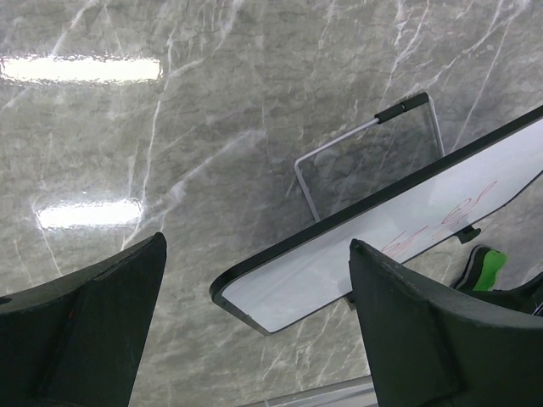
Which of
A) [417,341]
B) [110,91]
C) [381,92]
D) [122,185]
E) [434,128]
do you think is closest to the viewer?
[417,341]

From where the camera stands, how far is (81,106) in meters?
0.248

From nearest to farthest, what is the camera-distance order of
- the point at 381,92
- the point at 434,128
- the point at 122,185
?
the point at 122,185, the point at 381,92, the point at 434,128

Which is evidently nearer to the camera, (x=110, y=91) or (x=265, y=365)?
(x=110, y=91)

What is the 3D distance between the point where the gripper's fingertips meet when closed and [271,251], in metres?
0.010

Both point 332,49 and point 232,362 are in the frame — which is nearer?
point 332,49

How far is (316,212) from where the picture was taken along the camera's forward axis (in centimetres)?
32.7

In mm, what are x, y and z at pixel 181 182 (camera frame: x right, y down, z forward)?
(-76, -20, 285)

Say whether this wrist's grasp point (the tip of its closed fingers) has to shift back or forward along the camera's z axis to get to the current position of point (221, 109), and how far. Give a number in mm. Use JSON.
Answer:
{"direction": "forward", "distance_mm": 126}

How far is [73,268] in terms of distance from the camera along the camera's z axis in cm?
28.3

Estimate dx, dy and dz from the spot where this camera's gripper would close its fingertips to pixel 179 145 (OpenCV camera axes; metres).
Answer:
(-0.069, -0.068, 0.126)

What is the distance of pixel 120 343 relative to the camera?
0.106 m

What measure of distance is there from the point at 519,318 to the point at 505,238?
1.403ft

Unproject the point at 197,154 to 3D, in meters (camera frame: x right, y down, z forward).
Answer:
(-0.062, -0.043, 0.282)

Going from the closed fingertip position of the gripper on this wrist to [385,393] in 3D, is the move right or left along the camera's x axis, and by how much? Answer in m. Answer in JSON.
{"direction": "right", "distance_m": 0.041}

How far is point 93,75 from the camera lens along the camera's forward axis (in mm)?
244

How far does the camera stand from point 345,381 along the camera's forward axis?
1.359ft

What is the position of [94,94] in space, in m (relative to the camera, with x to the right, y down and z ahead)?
(-0.132, -0.084, 0.248)

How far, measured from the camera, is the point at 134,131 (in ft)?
0.863

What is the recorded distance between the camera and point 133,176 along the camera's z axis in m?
0.273

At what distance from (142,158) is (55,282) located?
0.194 m

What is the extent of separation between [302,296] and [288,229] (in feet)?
0.283

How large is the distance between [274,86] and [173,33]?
88 mm

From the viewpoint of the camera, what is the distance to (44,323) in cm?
7.0

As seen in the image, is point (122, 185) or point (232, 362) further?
point (232, 362)

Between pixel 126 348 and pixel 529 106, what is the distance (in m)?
0.444

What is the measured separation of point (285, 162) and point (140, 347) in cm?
21.3
